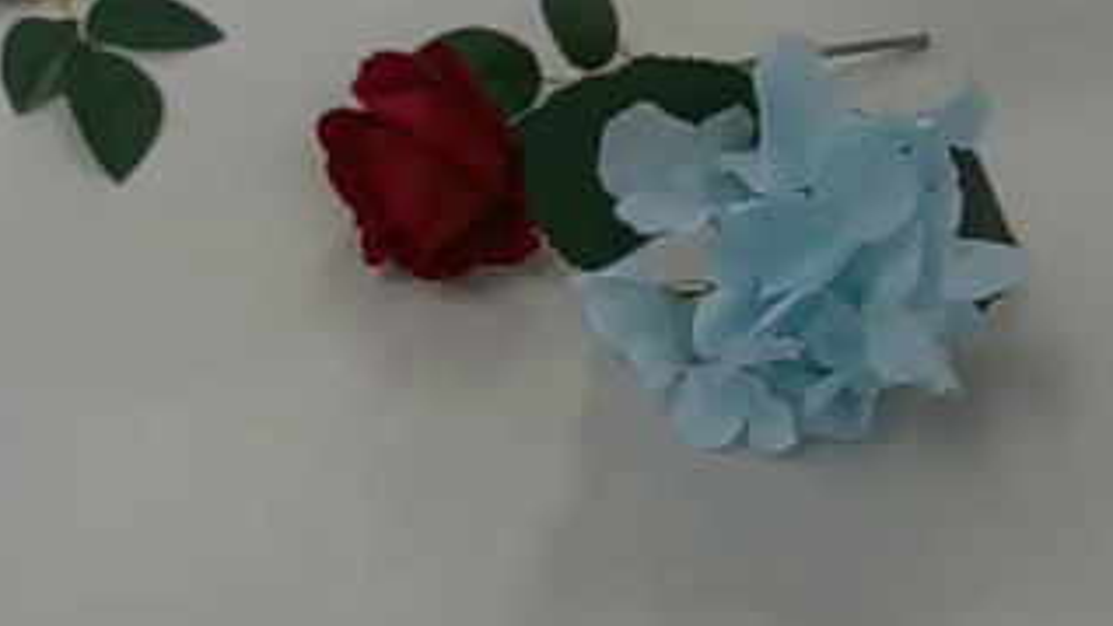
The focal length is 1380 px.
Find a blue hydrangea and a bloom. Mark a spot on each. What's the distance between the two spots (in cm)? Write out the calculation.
Blue hydrangea: at (834, 260), depth ≈ 42.2 cm
Bloom: at (425, 169), depth ≈ 48.7 cm
Offset across the image ≈ 13.9 cm
Depth offset = 48.7 - 42.2 = 6.5 cm
Total distance = √(offset across the image² + depth offset²) = √(13.9² + 6.5²) = 15.3 cm
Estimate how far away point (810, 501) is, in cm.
49.0
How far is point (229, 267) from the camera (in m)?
0.53
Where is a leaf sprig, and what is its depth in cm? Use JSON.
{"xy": [117, 106], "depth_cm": 56.7}
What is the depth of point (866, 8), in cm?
67.0
